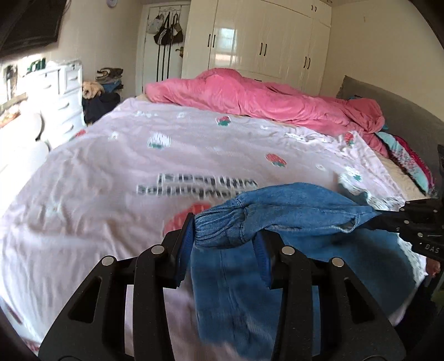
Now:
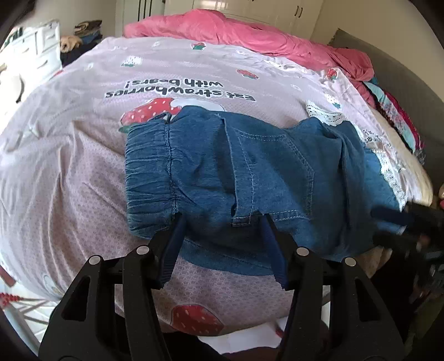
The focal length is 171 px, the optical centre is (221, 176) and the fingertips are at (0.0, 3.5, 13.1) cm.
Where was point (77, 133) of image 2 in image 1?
[117, 244]
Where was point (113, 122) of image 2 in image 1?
[155, 237]
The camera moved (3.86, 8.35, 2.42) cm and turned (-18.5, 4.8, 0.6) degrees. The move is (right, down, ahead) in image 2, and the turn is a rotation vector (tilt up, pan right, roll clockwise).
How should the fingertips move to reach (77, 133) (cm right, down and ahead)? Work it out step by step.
Same point in image 1: (117, 244)
Lens distortion: too large to triangulate
Depth by eye ≈ 15.2 cm
Right of the camera ≈ -18.1 cm
Down from the camera ≈ -5.5 cm
Offset = (right, down, depth) − fingertips = (-18.1, -5.5, 15.2) − (0.0, 3.5, 13.1) = (-18.1, -9.0, 2.1) cm
Between the fingers? no
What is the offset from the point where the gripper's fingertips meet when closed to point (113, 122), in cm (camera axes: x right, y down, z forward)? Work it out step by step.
Same point in image 1: (155, 237)
Lens distortion: too large to triangulate
Depth by eye ≈ 18.3 cm
Right of the camera ≈ -14.1 cm
Down from the camera ≈ -7.0 cm
Offset = (right, down, depth) − fingertips = (-14.1, -7.0, 18.3) − (0.0, 3.5, 13.1) = (-14.1, -10.5, 5.2) cm
Between the fingers? no
